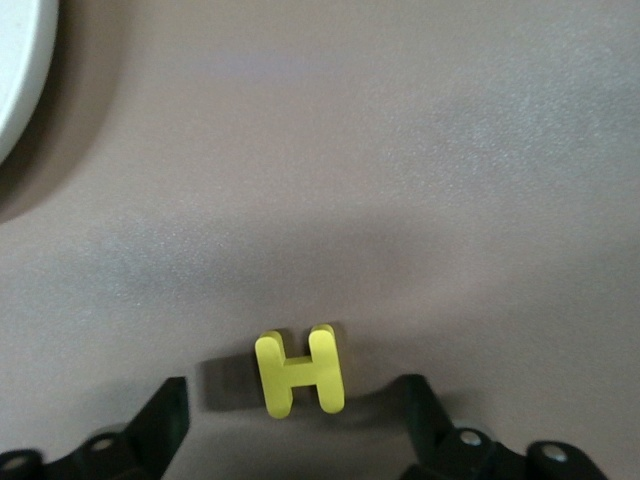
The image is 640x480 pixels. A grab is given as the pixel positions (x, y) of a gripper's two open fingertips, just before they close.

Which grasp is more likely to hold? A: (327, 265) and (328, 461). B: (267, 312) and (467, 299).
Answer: A

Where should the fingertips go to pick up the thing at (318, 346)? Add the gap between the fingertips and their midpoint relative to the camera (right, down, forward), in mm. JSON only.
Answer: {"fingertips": [[238, 374], [371, 361]], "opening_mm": 52, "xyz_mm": [-7, 49, 149]}

